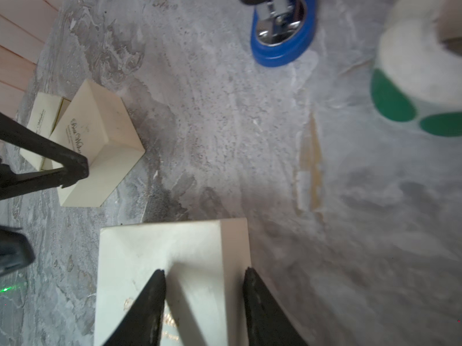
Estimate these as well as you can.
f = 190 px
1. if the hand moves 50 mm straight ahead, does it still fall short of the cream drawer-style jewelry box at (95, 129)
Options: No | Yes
Yes
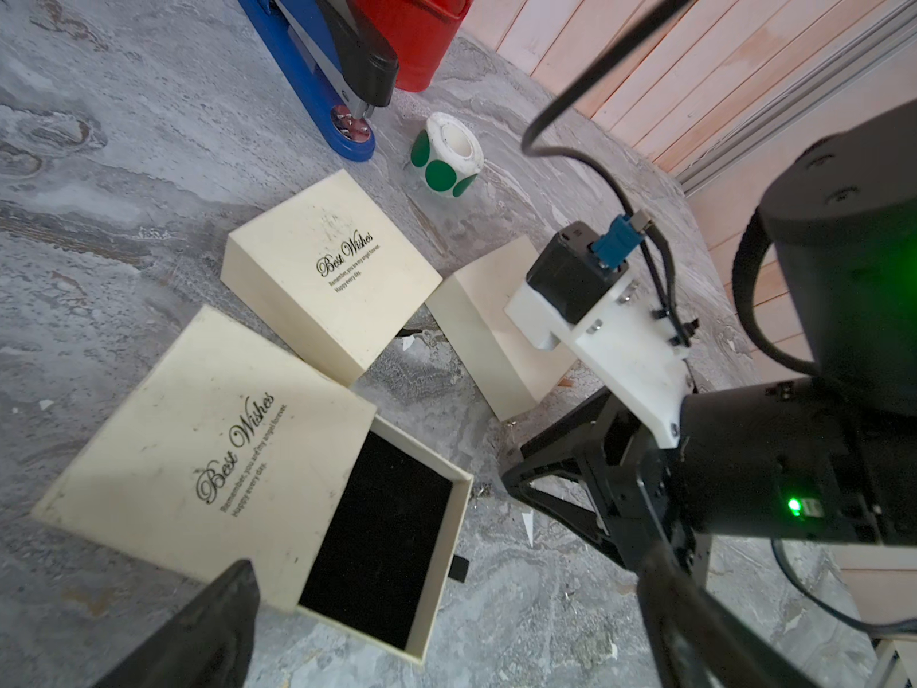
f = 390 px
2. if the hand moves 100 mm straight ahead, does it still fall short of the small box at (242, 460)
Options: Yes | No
No
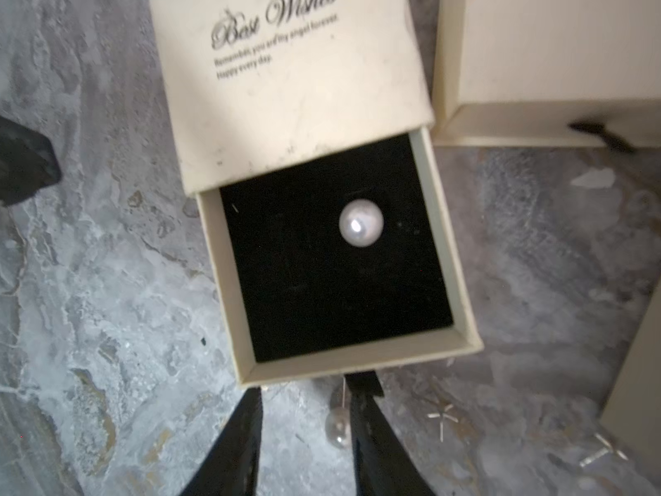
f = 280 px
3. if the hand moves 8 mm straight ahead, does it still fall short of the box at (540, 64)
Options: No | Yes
Yes
